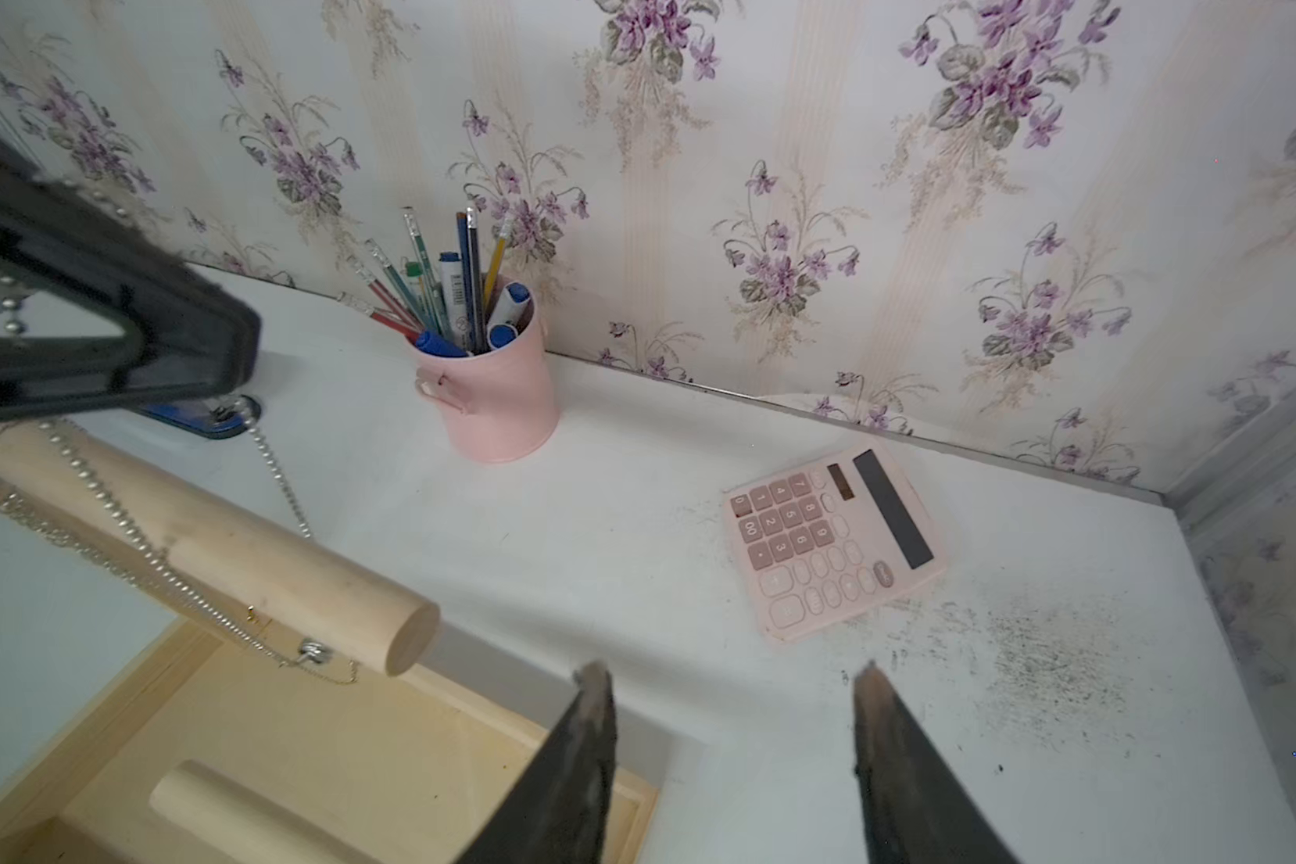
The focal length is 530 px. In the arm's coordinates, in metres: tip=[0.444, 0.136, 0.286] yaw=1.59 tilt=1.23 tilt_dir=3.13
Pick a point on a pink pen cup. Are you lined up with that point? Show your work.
Pink pen cup: pixel (490, 392)
Where the gripper would land if it went straight down: (676, 862)
Error right in the image ≈ -0.159 m
Error up in the image ≈ 0.239 m
Image right, in the arm's axes = (cos(yaw), sin(yaw)) = (cos(1.59), sin(1.59)) = (-0.019, 1.000)
Image up, in the arm's axes = (-sin(yaw), cos(yaw)) = (-1.000, -0.019)
Move = error right × image right + error up × image up = -0.159 × (-0.019, 1.000) + 0.239 × (-1.000, -0.019) = (-0.236, -0.164) m
Target = tip + move = (0.444, 0.136) + (-0.236, -0.164) = (0.208, -0.028) m
Length of the move = √((-0.236)² + (-0.164)²) = 0.287 m
Lined up (within 0.02 m)? 0.287 ≥ 0.02, so no
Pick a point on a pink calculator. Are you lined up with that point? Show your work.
Pink calculator: pixel (828, 525)
Where the gripper would land if it went straight down: (676, 862)
Error right in the image ≈ 0.103 m
Error up in the image ≈ 0.191 m
Image right, in the arm's axes = (cos(yaw), sin(yaw)) = (cos(1.59), sin(1.59)) = (-0.019, 1.000)
Image up, in the arm's axes = (-sin(yaw), cos(yaw)) = (-1.000, -0.019)
Move = error right × image right + error up × image up = 0.103 × (-0.019, 1.000) + 0.191 × (-1.000, -0.019) = (-0.193, 0.099) m
Target = tip + move = (0.444, 0.136) + (-0.193, 0.099) = (0.251, 0.235) m
Length of the move = √((-0.193)² + 0.099²) = 0.217 m
Lined up (within 0.02 m)? 0.217 ≥ 0.02, so no
